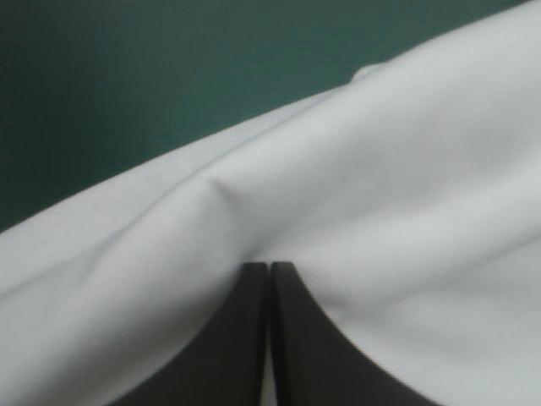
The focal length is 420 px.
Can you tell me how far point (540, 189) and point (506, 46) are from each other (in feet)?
0.142

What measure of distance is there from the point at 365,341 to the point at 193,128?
80 mm

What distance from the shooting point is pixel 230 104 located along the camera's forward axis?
0.126 m

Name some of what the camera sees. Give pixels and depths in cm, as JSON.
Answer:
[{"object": "T-shirt", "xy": [380, 169], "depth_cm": 12.0}]

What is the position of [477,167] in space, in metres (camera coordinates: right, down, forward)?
(0.062, -0.004, 0.125)

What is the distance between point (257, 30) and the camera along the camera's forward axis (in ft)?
0.423

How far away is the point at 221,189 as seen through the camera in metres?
0.111

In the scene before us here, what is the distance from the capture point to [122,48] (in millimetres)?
125

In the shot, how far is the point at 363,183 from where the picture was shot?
120mm

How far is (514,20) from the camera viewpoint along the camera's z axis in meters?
0.128

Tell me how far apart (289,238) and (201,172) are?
1.23 inches

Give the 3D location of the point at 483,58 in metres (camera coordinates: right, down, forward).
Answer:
(0.063, -0.036, 0.123)

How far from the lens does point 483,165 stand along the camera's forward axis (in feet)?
0.411

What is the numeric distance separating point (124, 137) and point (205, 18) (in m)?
0.044

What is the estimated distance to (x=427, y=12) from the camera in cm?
13.4
